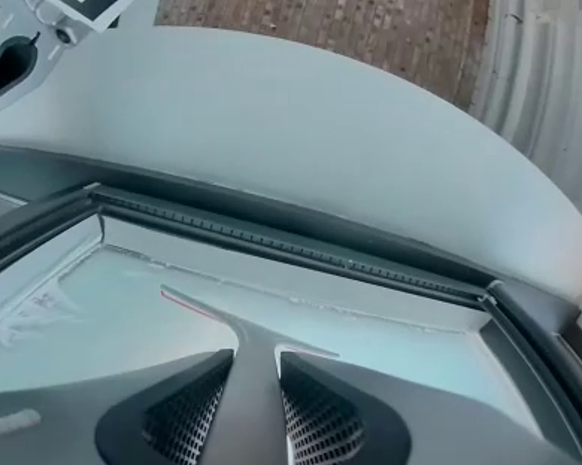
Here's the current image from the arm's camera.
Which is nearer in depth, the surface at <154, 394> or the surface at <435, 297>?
The surface at <154, 394>.
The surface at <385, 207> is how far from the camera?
39.6 cm.
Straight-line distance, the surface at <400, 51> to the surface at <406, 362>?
169.0 cm.
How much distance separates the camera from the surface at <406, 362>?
28.1 cm.
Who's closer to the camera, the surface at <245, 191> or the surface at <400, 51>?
The surface at <245, 191>.
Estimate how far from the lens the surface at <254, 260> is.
31.4 cm.
